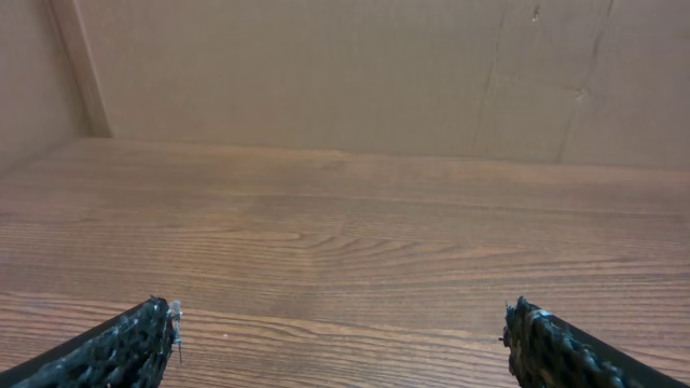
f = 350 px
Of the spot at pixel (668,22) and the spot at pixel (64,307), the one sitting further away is the spot at pixel (668,22).
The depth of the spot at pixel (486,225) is 43.0 cm.
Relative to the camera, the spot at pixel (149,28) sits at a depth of 55.9 cm.
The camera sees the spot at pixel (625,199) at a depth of 48.7 cm.
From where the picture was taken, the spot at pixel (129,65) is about 59.1 cm away.
